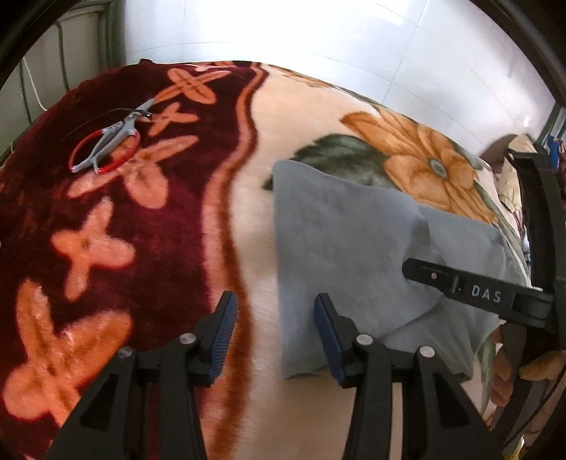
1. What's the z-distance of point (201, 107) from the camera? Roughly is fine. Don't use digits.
Thirty centimetres.
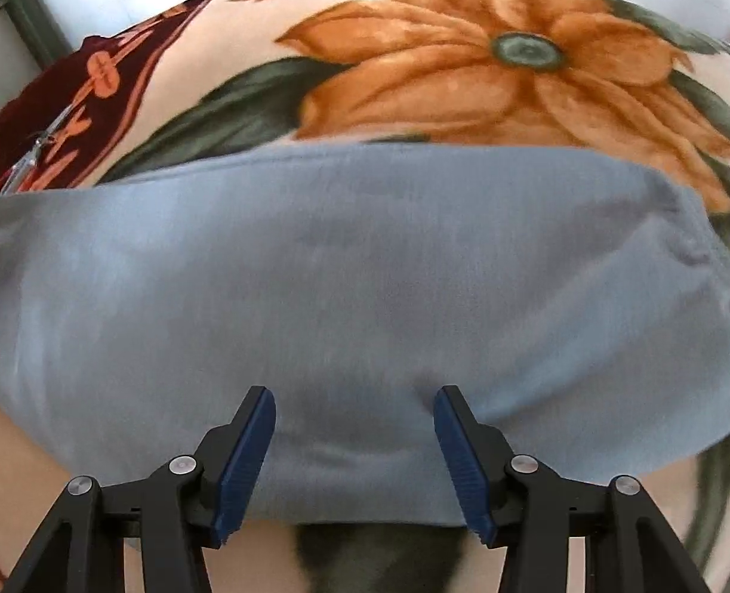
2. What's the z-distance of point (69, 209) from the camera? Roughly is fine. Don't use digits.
Twenty-three centimetres.
